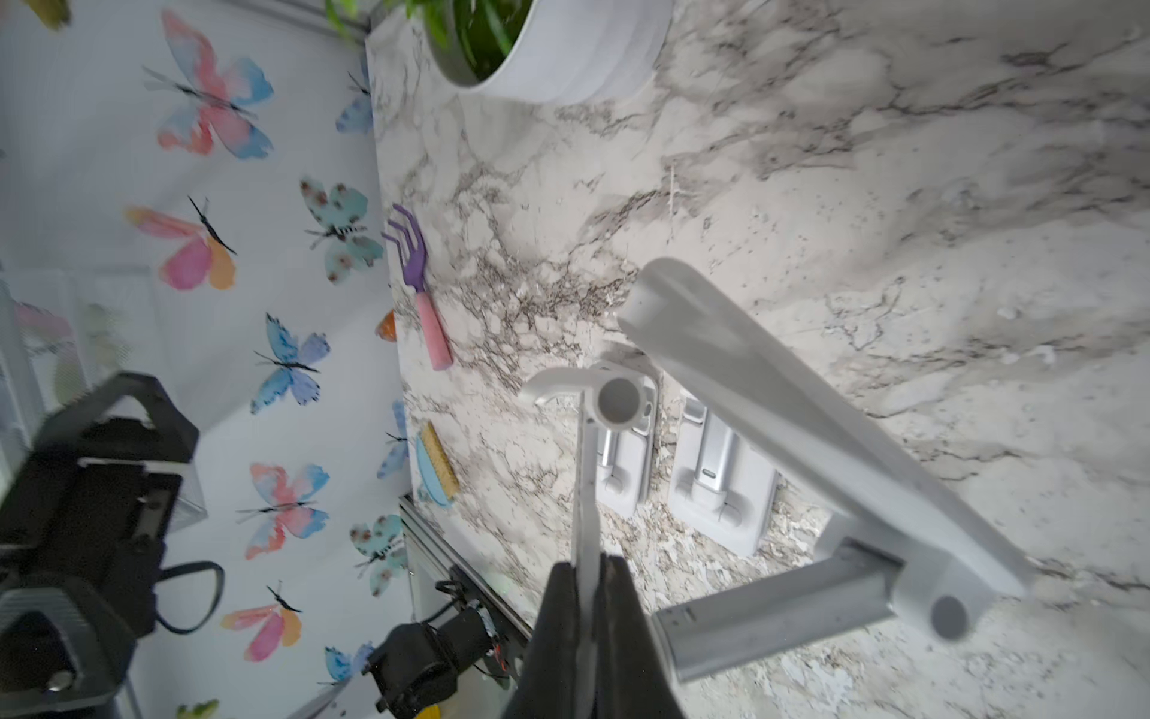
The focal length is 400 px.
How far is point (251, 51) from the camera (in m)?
0.529
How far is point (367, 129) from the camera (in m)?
0.638
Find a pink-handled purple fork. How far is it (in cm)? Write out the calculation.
Location: (413, 263)
Edge pixels: (398, 223), (451, 364)
Apparent size = sqrt((451 - 398)^2 + (364 - 223)^2) = 151 px
True size ≈ 20.4 cm
Distance from the camera = focal length * true size / apparent size = 400 * 20.4 / 151 = 54.0 cm
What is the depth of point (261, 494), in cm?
62.9
